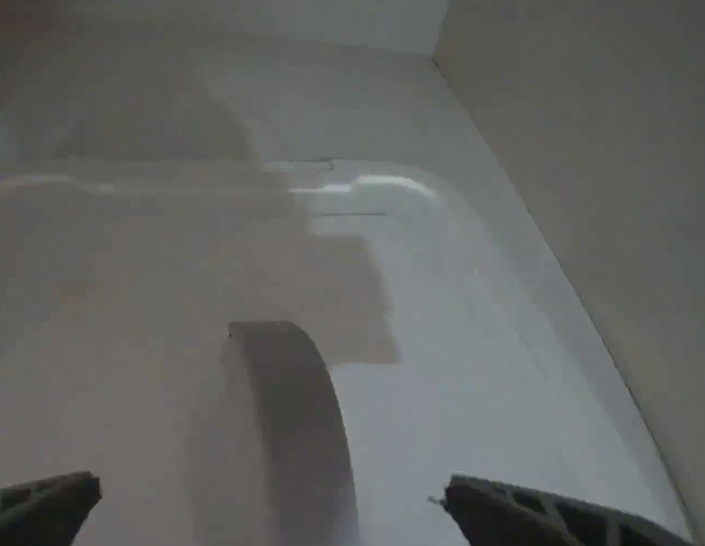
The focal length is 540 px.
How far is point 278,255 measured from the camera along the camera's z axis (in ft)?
0.93

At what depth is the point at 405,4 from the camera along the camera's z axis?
0.53 m

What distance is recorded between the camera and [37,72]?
15.42 inches

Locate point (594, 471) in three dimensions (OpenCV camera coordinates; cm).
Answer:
(10.5, 8.3, 22.5)

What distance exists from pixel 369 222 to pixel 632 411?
172 mm

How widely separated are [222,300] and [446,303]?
0.12 m

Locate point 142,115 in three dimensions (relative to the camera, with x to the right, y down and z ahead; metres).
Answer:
(-0.145, -0.113, 0.367)

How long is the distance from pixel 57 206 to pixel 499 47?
0.35 metres

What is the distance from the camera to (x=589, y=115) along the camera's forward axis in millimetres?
333

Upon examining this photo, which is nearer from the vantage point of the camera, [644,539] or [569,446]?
[644,539]

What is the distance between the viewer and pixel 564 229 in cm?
34.4

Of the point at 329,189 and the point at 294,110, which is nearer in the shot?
the point at 329,189

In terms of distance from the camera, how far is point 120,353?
0.699 feet

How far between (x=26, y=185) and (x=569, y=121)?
0.33 meters

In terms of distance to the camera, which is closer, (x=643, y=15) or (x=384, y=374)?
(x=384, y=374)

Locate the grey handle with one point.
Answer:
(296, 478)

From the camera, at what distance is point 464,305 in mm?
288

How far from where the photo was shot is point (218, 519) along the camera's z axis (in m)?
0.17
